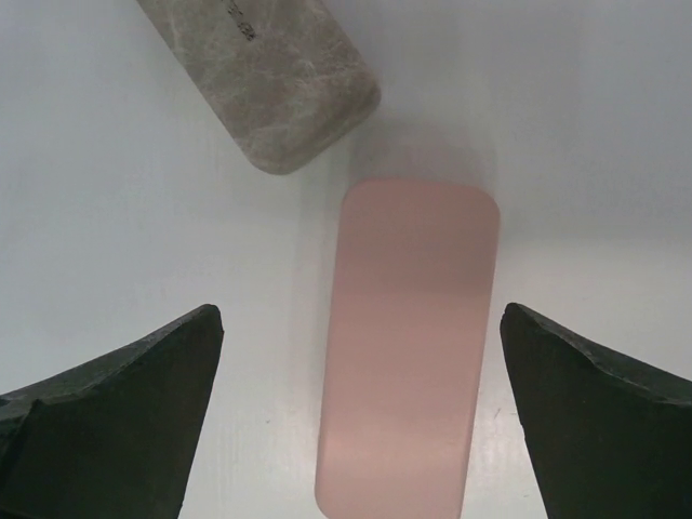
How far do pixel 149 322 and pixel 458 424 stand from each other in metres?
0.172

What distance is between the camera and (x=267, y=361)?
0.813 feet

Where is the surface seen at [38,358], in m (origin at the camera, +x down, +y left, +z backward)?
(0.058, 0.180, -0.278)

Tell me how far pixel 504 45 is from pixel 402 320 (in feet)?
0.437

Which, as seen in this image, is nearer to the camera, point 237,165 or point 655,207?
point 655,207

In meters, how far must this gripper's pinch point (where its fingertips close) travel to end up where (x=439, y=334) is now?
0.065

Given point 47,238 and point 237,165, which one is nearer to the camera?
point 237,165

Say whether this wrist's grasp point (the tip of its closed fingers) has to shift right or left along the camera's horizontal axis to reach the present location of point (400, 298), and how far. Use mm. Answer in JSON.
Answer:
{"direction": "right", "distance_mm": 19}

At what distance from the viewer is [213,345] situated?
14.1cm

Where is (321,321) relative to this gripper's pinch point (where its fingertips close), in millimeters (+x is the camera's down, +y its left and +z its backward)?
(15, 17, -90)

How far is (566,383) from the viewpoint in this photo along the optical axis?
10.0cm

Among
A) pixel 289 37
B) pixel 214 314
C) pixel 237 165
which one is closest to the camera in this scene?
pixel 214 314

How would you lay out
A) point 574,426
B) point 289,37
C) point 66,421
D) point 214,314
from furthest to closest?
point 289,37
point 214,314
point 574,426
point 66,421

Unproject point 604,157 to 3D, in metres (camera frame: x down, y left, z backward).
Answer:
(-0.046, -0.117, -0.204)

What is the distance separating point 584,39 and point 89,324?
29.3 centimetres

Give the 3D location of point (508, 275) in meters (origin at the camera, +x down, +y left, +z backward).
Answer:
(0.007, -0.078, -0.218)

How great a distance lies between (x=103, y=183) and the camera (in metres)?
0.258

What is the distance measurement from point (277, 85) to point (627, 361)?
0.167 metres

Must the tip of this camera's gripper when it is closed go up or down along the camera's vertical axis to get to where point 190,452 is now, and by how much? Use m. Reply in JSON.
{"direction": "down", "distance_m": 0.033}

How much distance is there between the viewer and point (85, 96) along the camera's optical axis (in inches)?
10.07

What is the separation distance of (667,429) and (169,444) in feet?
0.330

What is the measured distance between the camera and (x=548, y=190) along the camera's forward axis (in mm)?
210

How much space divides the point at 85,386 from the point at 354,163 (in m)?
0.168

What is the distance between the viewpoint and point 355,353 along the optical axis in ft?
0.685

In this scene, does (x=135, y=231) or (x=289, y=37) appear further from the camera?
(x=135, y=231)

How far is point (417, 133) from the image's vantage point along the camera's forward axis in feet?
0.723

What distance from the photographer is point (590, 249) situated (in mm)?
209
